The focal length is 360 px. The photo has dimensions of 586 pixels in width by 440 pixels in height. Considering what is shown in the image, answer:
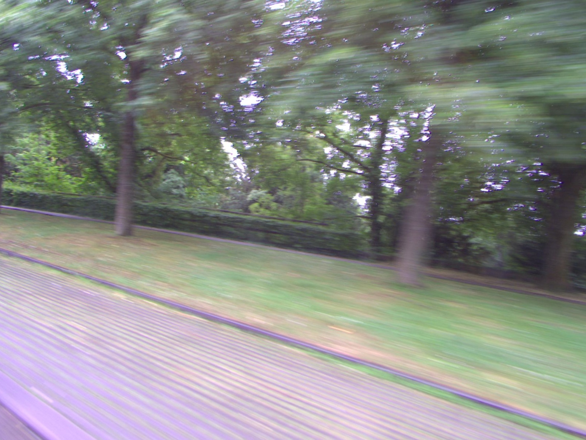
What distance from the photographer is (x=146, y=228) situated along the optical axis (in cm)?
1380

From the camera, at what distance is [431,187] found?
7075 millimetres

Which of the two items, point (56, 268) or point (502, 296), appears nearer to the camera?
point (56, 268)

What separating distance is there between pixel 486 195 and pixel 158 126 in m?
16.0

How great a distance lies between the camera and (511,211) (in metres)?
17.9

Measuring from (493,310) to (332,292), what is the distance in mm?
2814

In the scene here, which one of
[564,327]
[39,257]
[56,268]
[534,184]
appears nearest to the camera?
[564,327]

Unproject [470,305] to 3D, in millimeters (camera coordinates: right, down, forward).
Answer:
(3208, 1484, 6541)

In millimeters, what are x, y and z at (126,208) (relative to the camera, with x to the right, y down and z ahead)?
(-4636, -317, 10012)

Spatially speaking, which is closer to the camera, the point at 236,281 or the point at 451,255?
the point at 236,281

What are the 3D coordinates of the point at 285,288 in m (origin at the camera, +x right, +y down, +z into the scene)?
(-0.15, 1.19, 6.47)

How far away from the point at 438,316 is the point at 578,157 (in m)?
2.98

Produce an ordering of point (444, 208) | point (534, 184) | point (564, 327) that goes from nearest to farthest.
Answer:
point (564, 327) → point (534, 184) → point (444, 208)

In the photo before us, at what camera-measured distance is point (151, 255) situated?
8.26 meters

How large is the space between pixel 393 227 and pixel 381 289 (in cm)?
1539

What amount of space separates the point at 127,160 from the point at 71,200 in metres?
10.9

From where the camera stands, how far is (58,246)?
28.5ft

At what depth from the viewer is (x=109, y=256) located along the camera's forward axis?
26.2 ft

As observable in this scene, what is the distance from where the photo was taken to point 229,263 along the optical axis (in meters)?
8.21

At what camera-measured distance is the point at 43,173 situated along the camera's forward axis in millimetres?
22390

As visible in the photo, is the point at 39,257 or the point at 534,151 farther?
the point at 39,257

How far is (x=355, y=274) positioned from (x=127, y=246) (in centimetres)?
568

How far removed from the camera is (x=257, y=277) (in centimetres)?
701
